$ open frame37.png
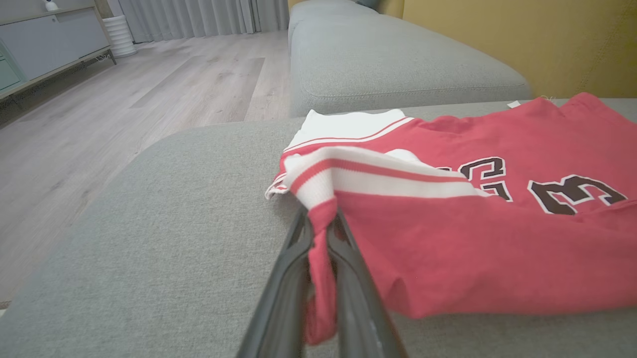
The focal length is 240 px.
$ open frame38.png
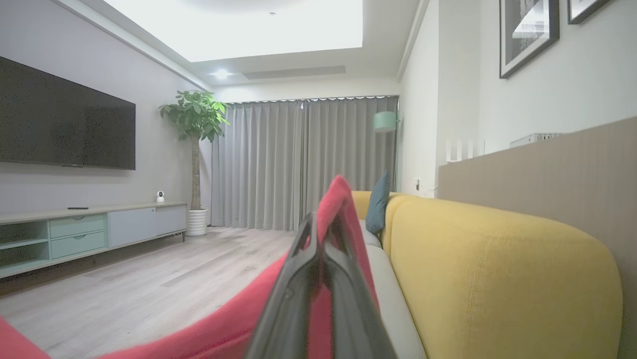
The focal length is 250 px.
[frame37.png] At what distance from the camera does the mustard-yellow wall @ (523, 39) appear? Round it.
0.59 m
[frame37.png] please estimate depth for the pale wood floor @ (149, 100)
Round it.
1.47 m
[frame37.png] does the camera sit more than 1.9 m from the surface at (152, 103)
no
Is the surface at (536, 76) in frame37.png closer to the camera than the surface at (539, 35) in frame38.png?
yes
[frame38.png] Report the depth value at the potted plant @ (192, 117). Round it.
3.13 m
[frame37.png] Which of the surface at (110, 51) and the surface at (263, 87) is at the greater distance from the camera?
the surface at (110, 51)
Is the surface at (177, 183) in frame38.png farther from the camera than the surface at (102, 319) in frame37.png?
yes
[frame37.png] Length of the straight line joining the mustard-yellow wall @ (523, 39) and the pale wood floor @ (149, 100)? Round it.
1.80 m
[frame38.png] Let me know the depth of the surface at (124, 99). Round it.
2.53 m
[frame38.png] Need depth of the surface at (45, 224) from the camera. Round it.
1.62 m
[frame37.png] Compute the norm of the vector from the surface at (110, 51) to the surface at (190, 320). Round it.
3.15 m
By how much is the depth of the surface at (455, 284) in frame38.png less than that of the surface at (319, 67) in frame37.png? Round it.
0.08 m
